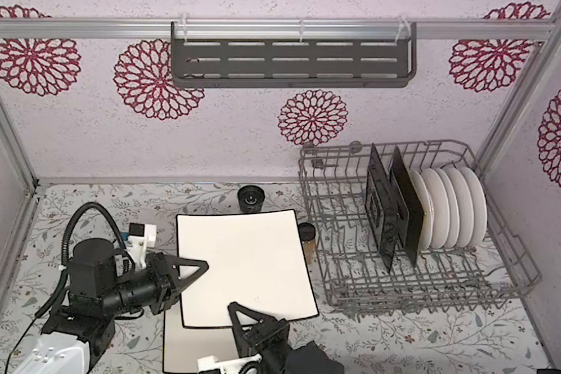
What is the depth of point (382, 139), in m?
1.20
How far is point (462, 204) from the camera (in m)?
0.99
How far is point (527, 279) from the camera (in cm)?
98.0
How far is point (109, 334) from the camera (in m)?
0.65
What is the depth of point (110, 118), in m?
1.13
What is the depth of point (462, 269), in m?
1.06
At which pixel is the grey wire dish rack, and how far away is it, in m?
(415, 227), 0.950 m
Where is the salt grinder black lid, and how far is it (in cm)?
(247, 193), 104.4 cm
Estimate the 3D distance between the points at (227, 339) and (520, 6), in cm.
86.8
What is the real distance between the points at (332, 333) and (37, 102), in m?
0.84
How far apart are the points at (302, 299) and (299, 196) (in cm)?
50.2
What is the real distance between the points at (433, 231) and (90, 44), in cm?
82.6
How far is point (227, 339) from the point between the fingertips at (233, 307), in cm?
5.3
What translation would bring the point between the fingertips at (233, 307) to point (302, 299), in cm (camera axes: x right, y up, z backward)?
10.8, 1.5, 1.1
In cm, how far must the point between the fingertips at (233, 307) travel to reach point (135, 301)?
15.4
